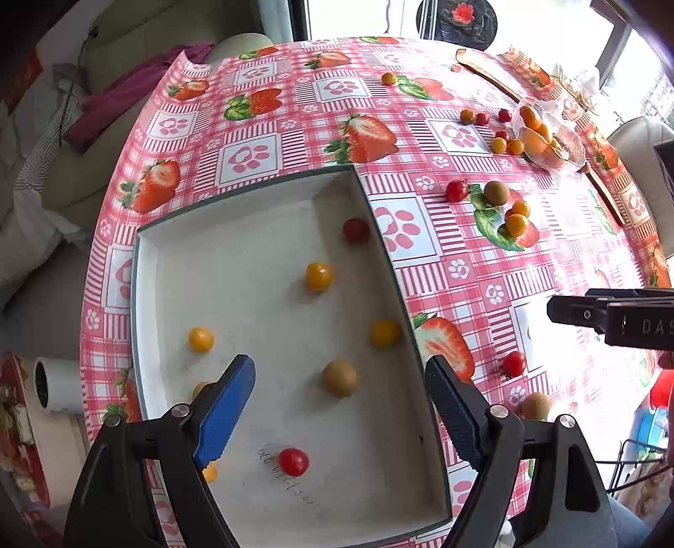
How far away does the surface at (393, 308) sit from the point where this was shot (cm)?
~18.2 centimetres.
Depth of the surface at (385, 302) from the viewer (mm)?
~194 millimetres.
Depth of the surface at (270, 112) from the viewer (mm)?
~274 millimetres.
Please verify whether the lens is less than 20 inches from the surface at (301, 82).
Yes.
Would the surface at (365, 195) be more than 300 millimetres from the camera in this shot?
No.
